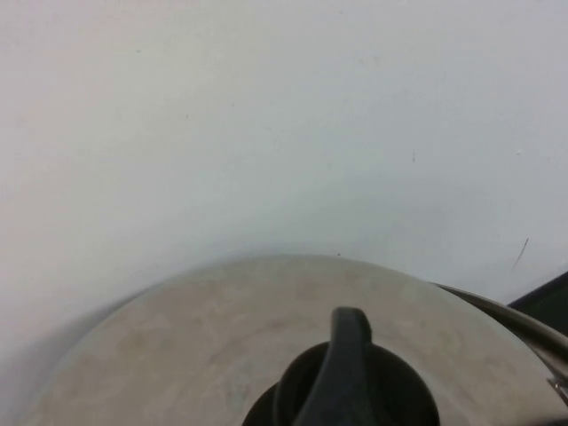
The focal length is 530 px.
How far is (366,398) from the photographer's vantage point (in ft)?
0.252

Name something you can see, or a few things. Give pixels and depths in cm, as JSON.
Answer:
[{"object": "black knob", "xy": [346, 382], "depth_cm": 8.1}]

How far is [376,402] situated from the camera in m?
0.076
